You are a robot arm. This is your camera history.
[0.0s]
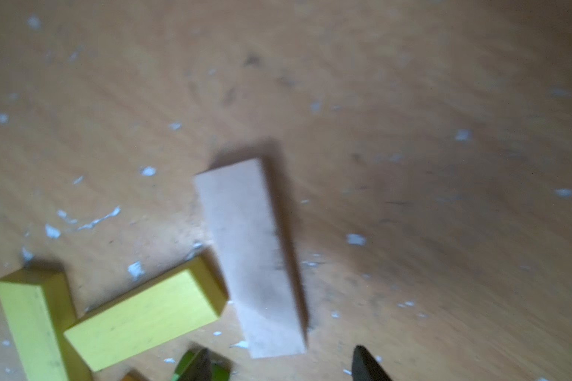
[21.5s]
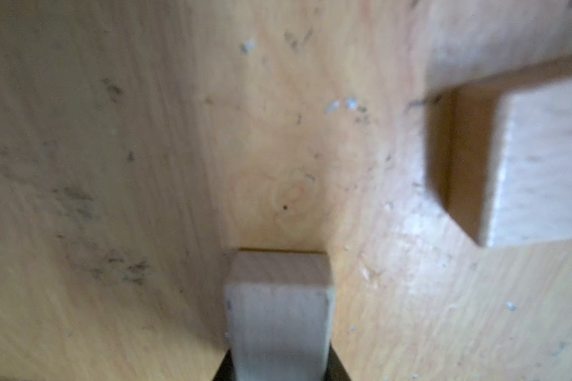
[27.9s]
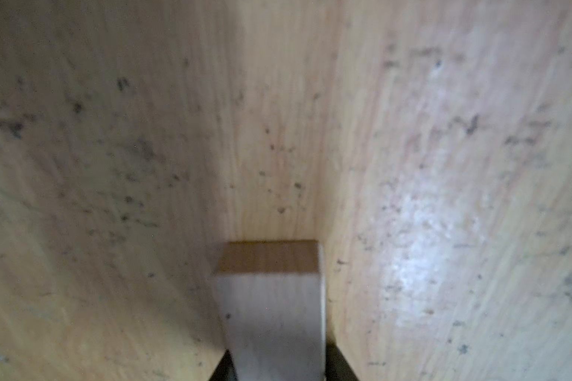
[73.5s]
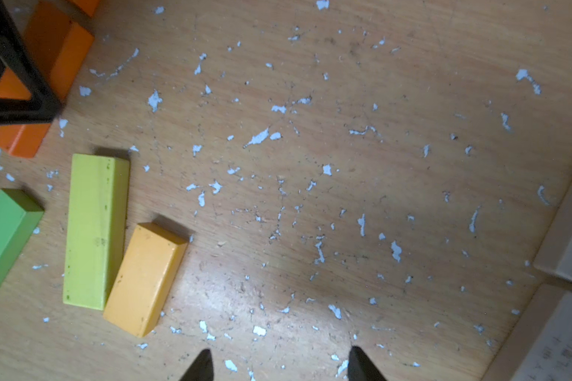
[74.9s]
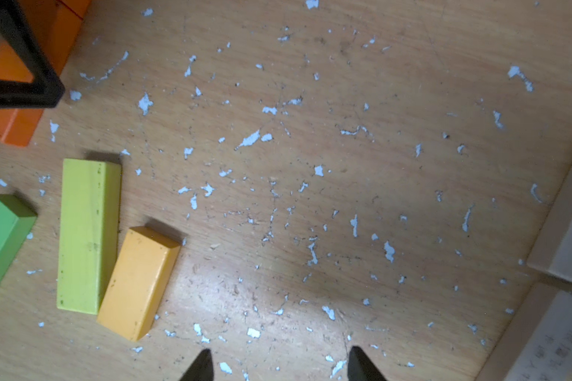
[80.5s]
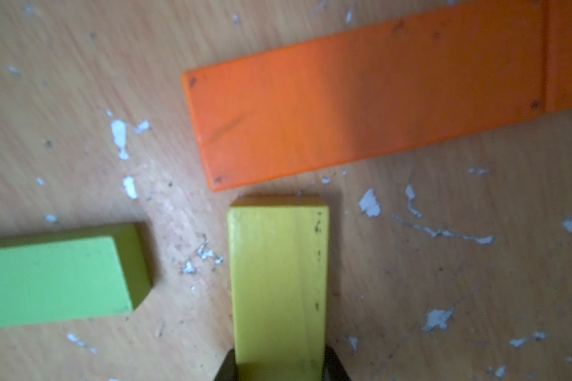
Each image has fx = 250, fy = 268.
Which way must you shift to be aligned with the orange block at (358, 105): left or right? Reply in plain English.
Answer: Horizontally, the orange block at (358, 105) is offset from the gripper to the right.
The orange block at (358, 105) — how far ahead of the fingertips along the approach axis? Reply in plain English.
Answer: Projected onto the approach axis, the distance from the fingertips to the orange block at (358, 105) comes to 0.9 cm.
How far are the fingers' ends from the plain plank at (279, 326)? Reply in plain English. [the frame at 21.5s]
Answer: The plain plank at (279, 326) sits 3.8 cm from the gripper's fingertips.
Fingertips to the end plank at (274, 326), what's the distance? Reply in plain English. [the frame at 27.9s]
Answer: The end plank at (274, 326) sits 3.3 cm from the gripper's fingertips.
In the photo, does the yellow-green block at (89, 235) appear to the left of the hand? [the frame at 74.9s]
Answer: yep
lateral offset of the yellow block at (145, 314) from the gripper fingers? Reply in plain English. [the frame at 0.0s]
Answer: The sideways correction needed to align the end effector with the yellow block at (145, 314) is 6.4 cm to the left.
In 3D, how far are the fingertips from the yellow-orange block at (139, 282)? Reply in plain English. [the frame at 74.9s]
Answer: The yellow-orange block at (139, 282) sits 9.9 cm from the gripper's fingertips.
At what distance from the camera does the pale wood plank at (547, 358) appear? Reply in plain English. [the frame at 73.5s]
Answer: The pale wood plank at (547, 358) has a depth from the camera of 12.8 cm.
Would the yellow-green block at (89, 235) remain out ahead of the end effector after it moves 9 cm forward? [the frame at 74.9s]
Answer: nope
